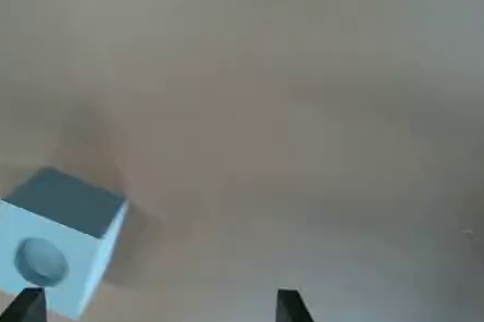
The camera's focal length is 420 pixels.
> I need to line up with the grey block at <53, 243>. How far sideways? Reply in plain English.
10.5cm to the left to line up with the grey block at <53, 243>.
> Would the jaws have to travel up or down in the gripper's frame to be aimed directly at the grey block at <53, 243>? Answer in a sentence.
In the tool frame, pointing straight at the grey block at <53, 243> requires the gripper to move down.
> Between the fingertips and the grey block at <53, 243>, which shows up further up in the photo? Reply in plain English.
In the photo, the grey block at <53, 243> appears further up.
